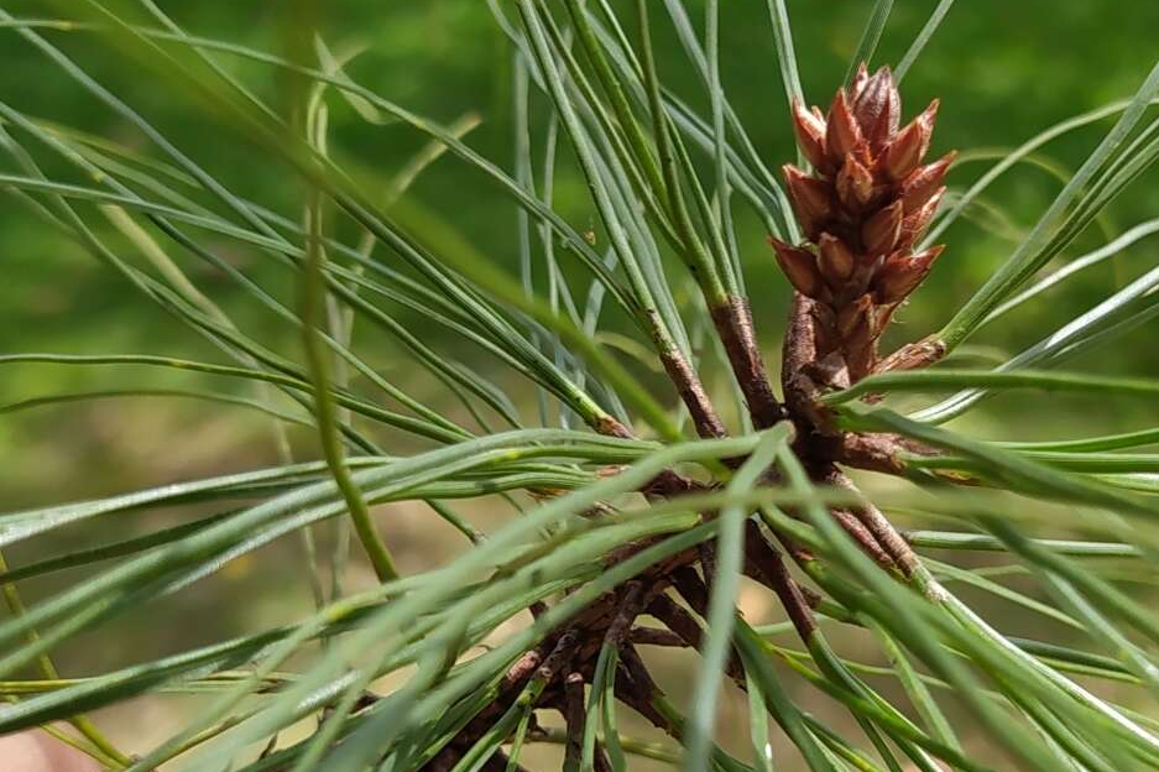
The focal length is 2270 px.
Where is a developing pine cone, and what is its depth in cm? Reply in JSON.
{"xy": [859, 220], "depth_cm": 19.5}
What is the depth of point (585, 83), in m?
0.198
